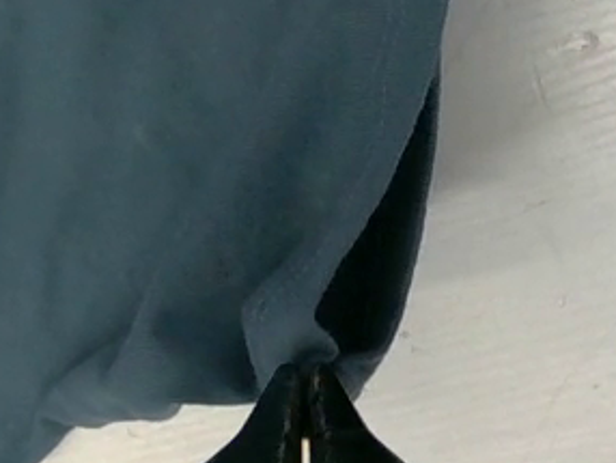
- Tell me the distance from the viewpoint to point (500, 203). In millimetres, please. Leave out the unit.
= 190
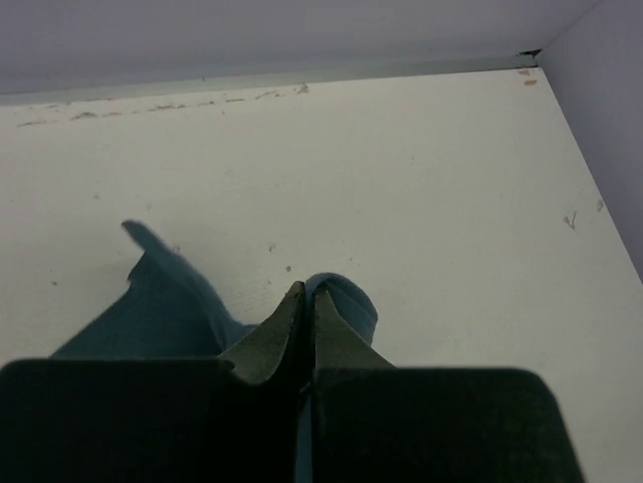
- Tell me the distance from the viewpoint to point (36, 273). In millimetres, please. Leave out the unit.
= 315
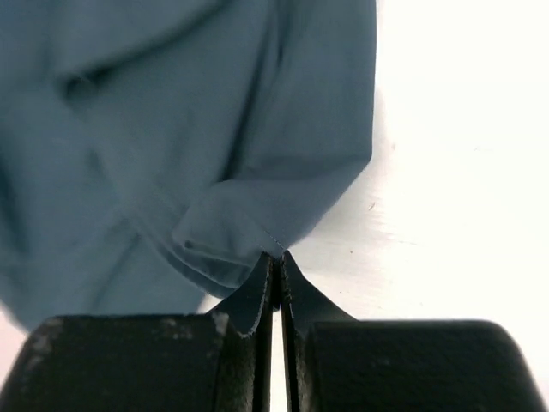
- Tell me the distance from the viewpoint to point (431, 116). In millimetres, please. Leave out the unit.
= 180
